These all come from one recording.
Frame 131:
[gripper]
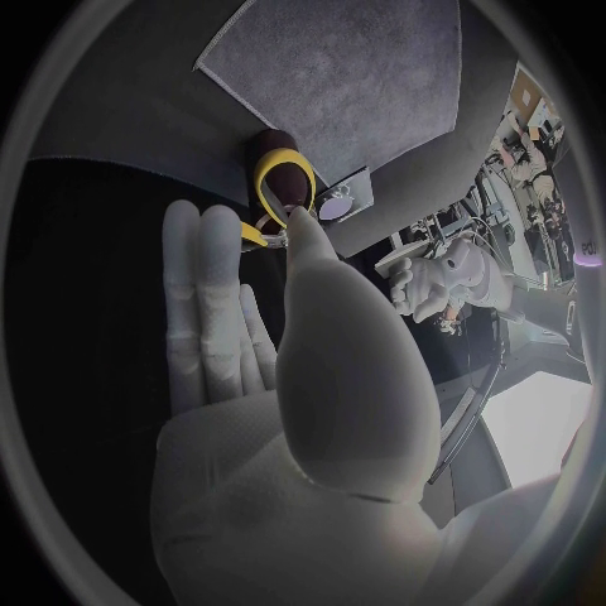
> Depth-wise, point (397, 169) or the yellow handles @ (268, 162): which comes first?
yellow handles @ (268, 162)
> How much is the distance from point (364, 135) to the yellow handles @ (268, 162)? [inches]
8.7
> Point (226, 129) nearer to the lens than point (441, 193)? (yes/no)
Yes.
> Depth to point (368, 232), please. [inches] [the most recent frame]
22.4
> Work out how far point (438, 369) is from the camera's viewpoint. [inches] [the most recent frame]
72.4
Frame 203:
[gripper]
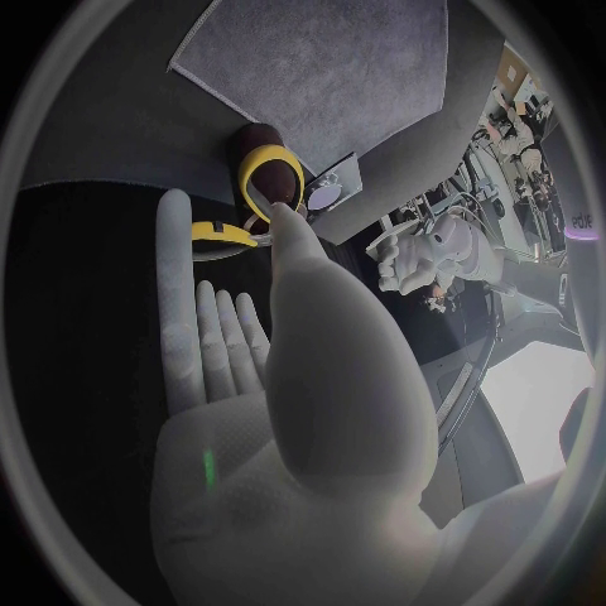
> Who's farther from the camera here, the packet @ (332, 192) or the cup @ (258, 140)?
packet
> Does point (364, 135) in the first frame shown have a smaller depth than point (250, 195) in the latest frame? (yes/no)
No.
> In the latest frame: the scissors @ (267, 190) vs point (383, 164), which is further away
point (383, 164)
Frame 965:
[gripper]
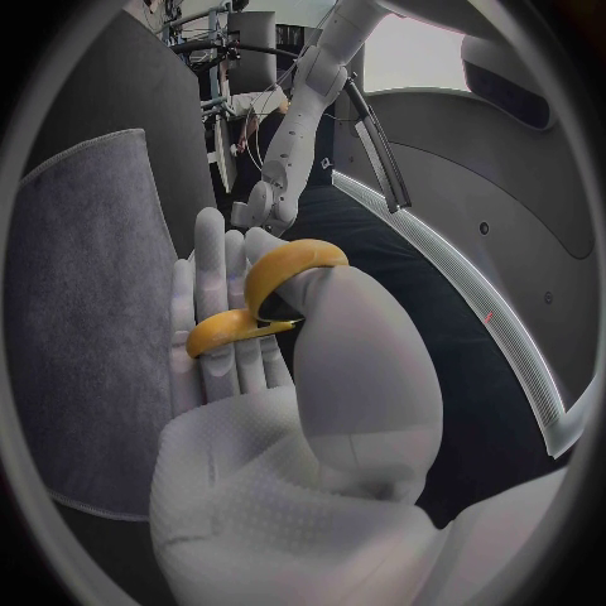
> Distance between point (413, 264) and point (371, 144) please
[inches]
39.0
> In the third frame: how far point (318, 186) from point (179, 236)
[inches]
99.2
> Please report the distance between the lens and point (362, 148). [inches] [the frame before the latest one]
10.3
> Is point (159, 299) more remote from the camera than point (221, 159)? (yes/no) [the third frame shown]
No.
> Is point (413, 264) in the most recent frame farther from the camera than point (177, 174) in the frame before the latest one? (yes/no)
Yes.
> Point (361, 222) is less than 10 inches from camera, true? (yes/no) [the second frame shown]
No.
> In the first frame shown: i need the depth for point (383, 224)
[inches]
20.9
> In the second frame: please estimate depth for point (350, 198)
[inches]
16.8
